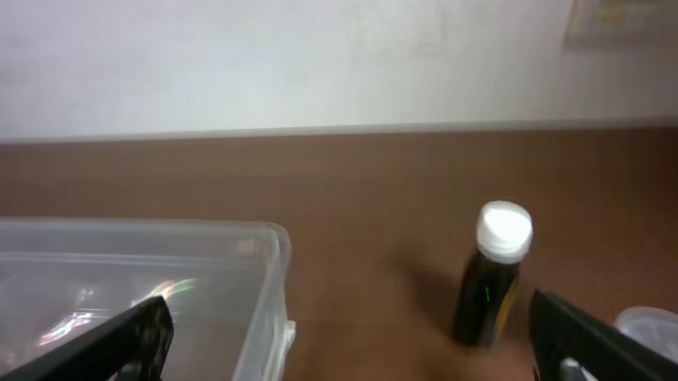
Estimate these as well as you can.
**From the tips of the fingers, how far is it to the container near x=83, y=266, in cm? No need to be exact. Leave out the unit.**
27

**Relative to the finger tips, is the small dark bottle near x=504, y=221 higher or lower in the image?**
higher

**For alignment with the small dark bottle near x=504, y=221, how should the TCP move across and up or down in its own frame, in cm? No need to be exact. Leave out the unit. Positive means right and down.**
10, 3

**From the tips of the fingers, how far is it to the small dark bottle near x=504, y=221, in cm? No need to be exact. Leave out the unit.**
15

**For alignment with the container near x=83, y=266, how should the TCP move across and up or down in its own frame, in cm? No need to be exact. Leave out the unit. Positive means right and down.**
-20, 10

